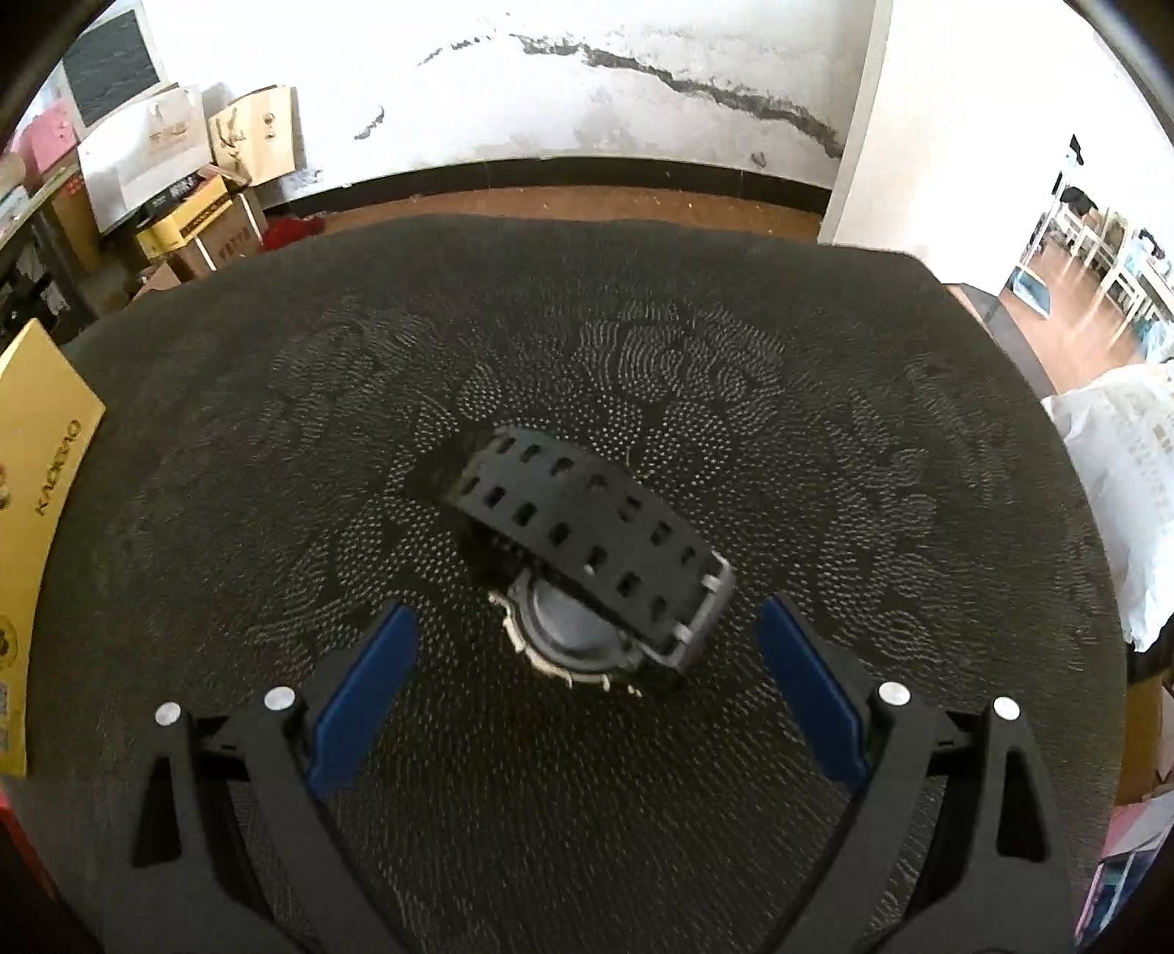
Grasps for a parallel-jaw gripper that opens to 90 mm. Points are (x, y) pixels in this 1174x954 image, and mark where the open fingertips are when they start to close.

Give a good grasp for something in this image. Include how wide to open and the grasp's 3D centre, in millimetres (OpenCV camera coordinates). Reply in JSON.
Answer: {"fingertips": [[424, 556], [762, 568]], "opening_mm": 82, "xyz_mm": [1, 20, 103]}

